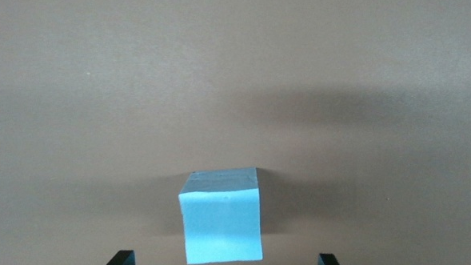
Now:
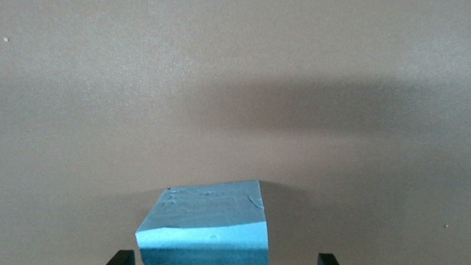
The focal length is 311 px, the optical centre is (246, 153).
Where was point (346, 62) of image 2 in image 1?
[315, 86]
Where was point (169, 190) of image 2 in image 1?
[194, 173]
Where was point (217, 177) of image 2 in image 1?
[227, 164]
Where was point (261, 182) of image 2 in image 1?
[257, 168]
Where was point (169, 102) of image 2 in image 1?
[195, 113]
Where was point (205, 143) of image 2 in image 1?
[219, 141]
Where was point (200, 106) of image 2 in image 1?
[216, 116]
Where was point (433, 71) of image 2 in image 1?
[375, 93]
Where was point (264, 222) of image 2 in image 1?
[257, 190]
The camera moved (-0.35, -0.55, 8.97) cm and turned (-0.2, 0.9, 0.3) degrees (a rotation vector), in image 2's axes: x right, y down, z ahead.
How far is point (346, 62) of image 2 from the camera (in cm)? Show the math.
In image 1: (315, 86)
Lens distortion: small
Without the rotation = (315, 86) rotated by (0.2, -0.9, -0.3) degrees = (310, 85)
Shift in x = 310 - 346 = -36 px
Pixels from centre = 310 - 246 = 64 px
Depth = (focal length * move right - pixels from centre * move ahead) / shift = (311 * (-0.35) - 64 * 8.97) / (-36) = (-108.85 - 574.08) / (-36) = -682.93 / (-36) = 19.0 cm
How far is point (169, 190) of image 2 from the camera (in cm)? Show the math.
In image 1: (194, 173)
Lens distortion: small
Without the rotation = (194, 173) rotated by (0.2, -0.9, -0.3) degrees = (189, 172)
Shift in x = 189 - 169 = 20 px
Pixels from centre = 189 - 246 = -57 px
Depth = (focal length * move right - pixels from centre * move ahead) / shift = (311 * (-0.35) - (-57) * 8.97) / 20 = (-108.85 - (-511.29)) / 20 = 402.44 / 20 = 20.1 cm
